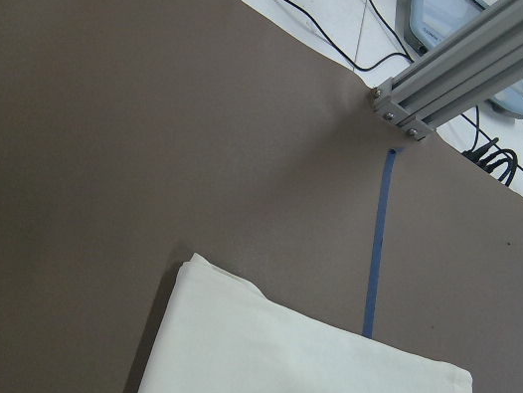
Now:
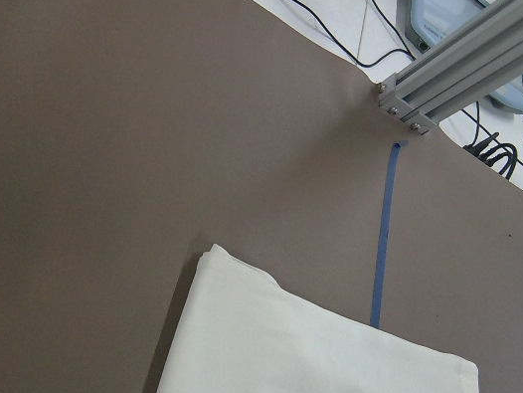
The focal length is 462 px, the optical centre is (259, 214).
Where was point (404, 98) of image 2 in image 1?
[400, 104]
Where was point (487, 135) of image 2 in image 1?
[487, 141]
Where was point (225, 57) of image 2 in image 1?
[215, 60]
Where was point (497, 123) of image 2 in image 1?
[498, 128]
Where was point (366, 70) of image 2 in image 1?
[363, 74]
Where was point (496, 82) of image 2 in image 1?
[495, 86]
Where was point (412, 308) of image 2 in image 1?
[406, 320]
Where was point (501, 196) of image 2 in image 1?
[500, 203]
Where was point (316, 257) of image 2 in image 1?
[307, 266]
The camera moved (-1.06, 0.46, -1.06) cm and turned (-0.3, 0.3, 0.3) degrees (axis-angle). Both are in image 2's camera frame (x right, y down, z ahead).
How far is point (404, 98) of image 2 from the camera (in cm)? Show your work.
Same point in image 1: (400, 104)
Lens distortion: small
Without the rotation = (400, 104) rotated by (0.3, -0.3, -0.3) degrees = (397, 101)
Disparity in x = 397 - 404 = -7 px, too small to triangulate
Estimated depth: about 46.1 cm
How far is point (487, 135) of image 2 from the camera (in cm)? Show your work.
Same point in image 1: (487, 141)
Lens distortion: small
Without the rotation = (487, 141) rotated by (0.3, -0.3, -0.3) degrees = (484, 138)
Disparity in x = 484 - 487 = -3 px, too small to triangulate
Estimated depth: about 76.8 cm
